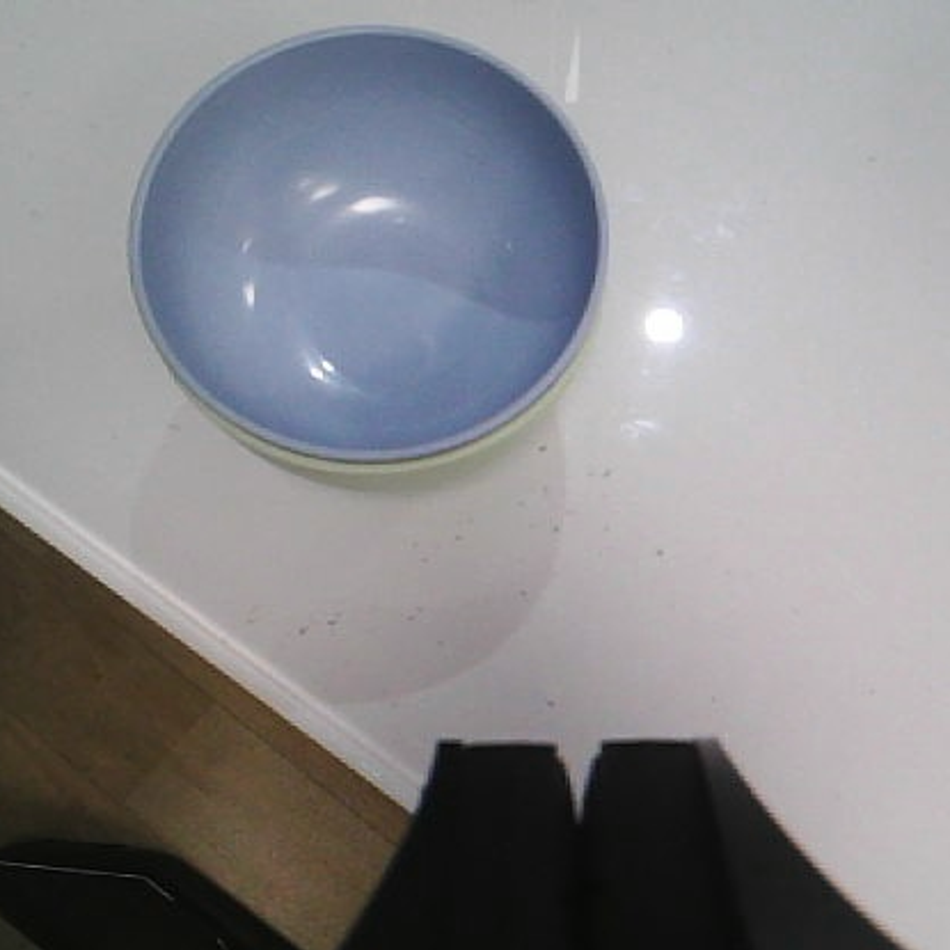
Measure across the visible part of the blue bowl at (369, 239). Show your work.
Real size ≈ 13.2 cm
Edge pixels: (131, 247), (603, 247)
Size in the image = 603 - 131 = 472 px
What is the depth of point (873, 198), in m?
0.424
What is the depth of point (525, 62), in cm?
44.3
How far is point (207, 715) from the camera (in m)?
1.083
